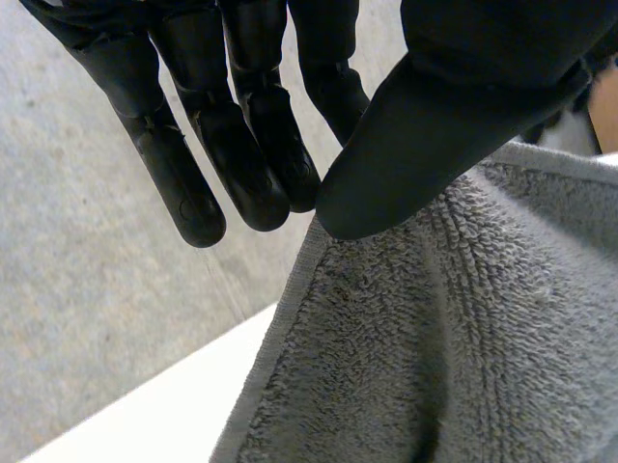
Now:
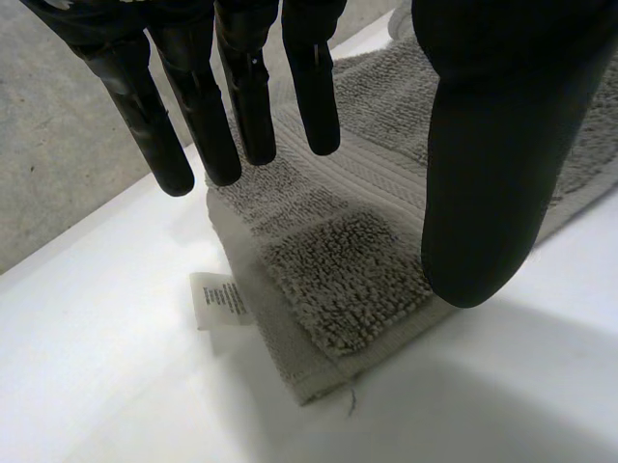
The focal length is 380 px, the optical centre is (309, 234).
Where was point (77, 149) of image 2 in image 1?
[149, 320]
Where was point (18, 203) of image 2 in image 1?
[88, 368]
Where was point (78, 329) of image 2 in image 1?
out of view
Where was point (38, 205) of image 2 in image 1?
[103, 372]
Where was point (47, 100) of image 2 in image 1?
[134, 279]
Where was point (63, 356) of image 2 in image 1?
out of view
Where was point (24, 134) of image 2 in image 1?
[108, 307]
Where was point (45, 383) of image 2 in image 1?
out of view
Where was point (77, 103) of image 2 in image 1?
[157, 281]
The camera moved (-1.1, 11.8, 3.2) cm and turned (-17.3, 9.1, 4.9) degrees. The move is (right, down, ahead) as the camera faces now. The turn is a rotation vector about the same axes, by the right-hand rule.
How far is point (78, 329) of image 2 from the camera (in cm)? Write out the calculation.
In image 1: out of view, so can't triangulate
Depth ~ 28.5 cm
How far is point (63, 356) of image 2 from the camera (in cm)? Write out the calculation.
In image 1: out of view, so can't triangulate
Depth ~ 26.5 cm
